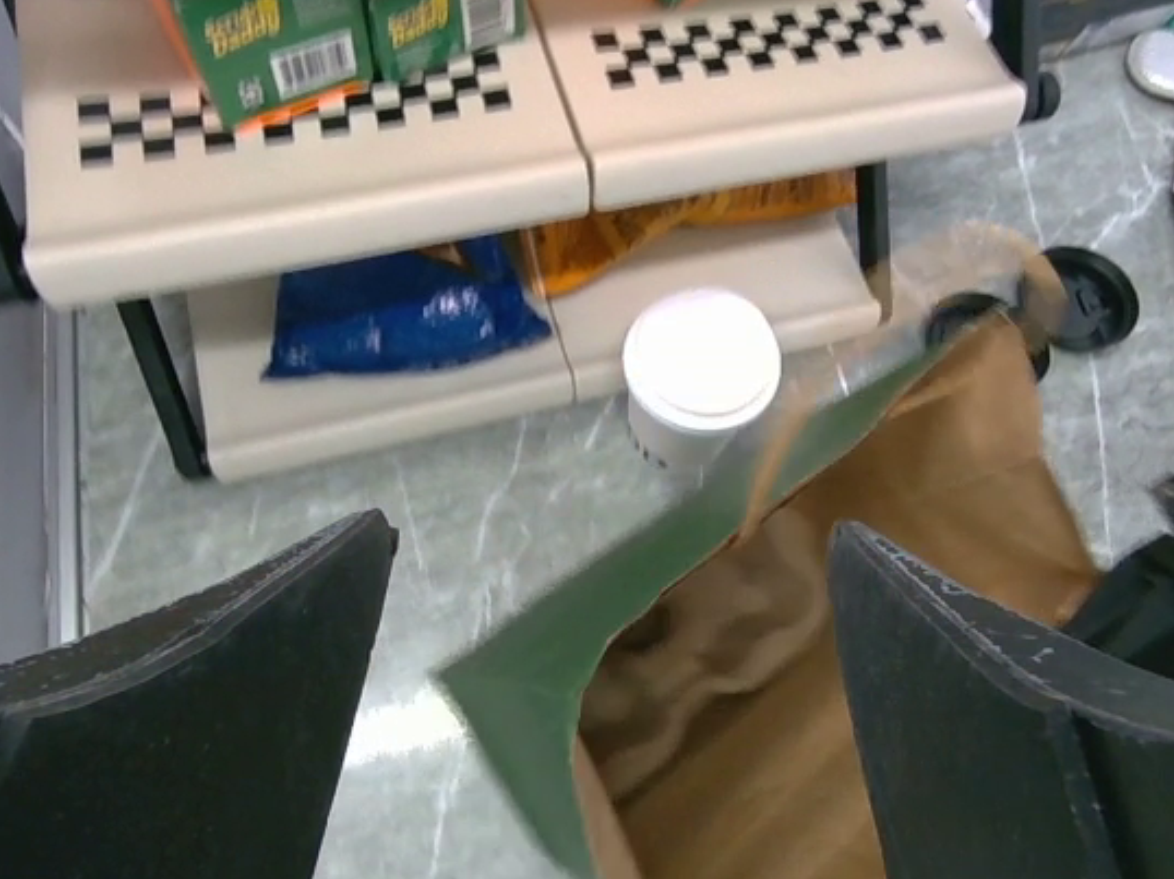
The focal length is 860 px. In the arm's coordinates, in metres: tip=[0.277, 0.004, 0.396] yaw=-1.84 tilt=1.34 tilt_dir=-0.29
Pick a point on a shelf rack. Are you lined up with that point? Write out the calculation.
Shelf rack: at (629, 101)
Going straight down, the gripper lands at: (562, 756)
Offset right in the picture ~ 0.013 m
Offset up in the picture ~ 0.269 m
Picture right, in the arm's axes = (cos(yaw), sin(yaw)) = (cos(-1.84), sin(-1.84)) = (-0.266, -0.964)
Picture up, in the arm's axes = (-sin(yaw), cos(yaw)) = (0.964, -0.266)
Move = offset right * picture right + offset up * picture up = 0.013 * (-0.266, -0.964) + 0.269 * (0.964, -0.266) = (0.256, -0.084) m
Target = tip + move = (0.277, 0.004) + (0.256, -0.084) = (0.533, -0.080) m
Distance to move = sqrt(0.256**2 + (-0.084)**2) = 0.269 m
Lined up (within 0.02 m)? 0.269 >= 0.02, so no
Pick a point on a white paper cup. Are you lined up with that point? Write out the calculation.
White paper cup: at (701, 358)
Going straight down, the gripper lands at: (562, 756)
Offset right in the picture ~ 0.065 m
Offset up in the picture ~ 0.198 m
Picture right, in the arm's axes = (cos(yaw), sin(yaw)) = (cos(-1.84), sin(-1.84)) = (-0.266, -0.964)
Picture up, in the arm's axes = (-sin(yaw), cos(yaw)) = (0.964, -0.266)
Move = offset right * picture right + offset up * picture up = 0.065 * (-0.266, -0.964) + 0.198 * (0.964, -0.266) = (0.174, -0.115) m
Target = tip + move = (0.277, 0.004) + (0.174, -0.115) = (0.451, -0.111) m
Distance to move = sqrt(0.174**2 + (-0.115)**2) = 0.209 m
Lined up (within 0.02 m)? 0.209 >= 0.02, so no
